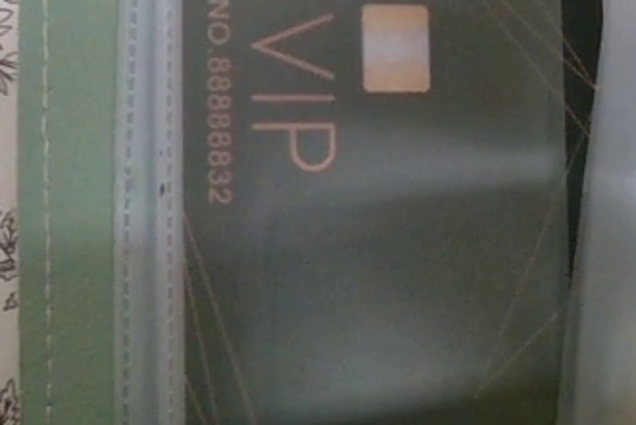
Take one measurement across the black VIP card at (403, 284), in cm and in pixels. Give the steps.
Real size: about 4.9 cm
Opposite edges: (185, 284), (567, 284)
Size in pixels = 567 - 185 = 382 px
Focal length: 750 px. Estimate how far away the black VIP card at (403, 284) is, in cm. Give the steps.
Distance from the camera = focal length * real size / size in pixels = 750 * 4.9 / 382 = 9.6 cm
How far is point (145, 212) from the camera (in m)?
0.093
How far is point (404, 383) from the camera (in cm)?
9.5
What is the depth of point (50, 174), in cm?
9.6
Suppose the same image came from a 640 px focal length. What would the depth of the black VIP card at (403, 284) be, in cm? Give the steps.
Distance from the camera = focal length * real size / size in pixels = 640 * 4.9 / 382 = 8.2 cm
